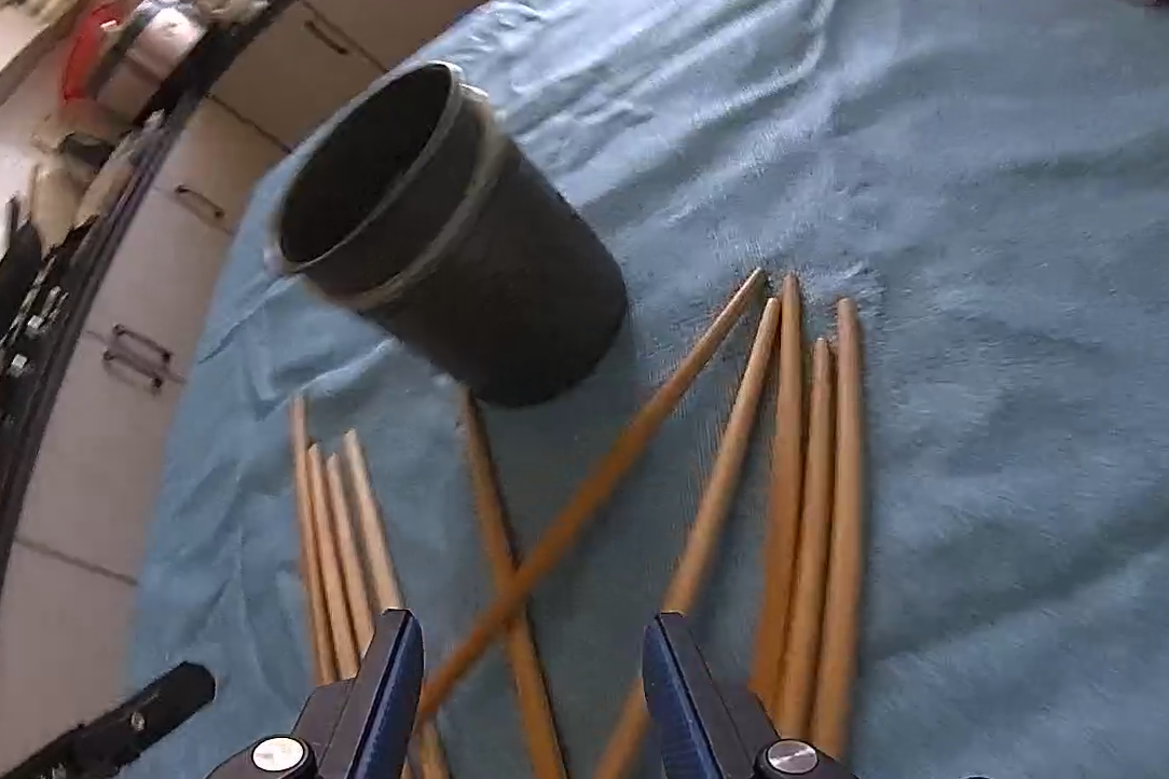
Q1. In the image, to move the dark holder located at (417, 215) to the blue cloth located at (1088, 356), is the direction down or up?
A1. Down.

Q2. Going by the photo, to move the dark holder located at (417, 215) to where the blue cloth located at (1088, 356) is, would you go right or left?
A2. Right.

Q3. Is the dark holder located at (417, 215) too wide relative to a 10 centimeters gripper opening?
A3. No.

